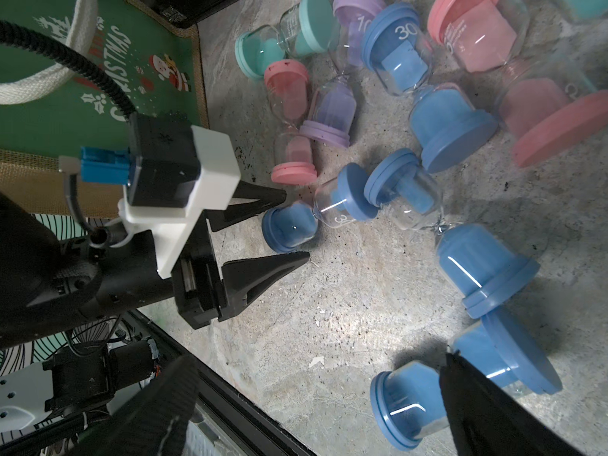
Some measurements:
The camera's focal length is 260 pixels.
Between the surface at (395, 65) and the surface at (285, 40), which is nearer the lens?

Out of the surface at (285, 40) and the surface at (395, 65), closest to the camera is the surface at (395, 65).

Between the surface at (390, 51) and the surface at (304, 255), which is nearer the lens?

Out of the surface at (304, 255) and the surface at (390, 51), closest to the camera is the surface at (390, 51).

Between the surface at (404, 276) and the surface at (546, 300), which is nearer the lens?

Out of the surface at (546, 300) and the surface at (404, 276), closest to the camera is the surface at (546, 300).

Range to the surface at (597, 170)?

The z-distance from the camera to the surface at (597, 170) is 13.5cm.

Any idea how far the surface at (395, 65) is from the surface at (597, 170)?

The actual distance between the surface at (395, 65) and the surface at (597, 170) is close to 13.5cm.

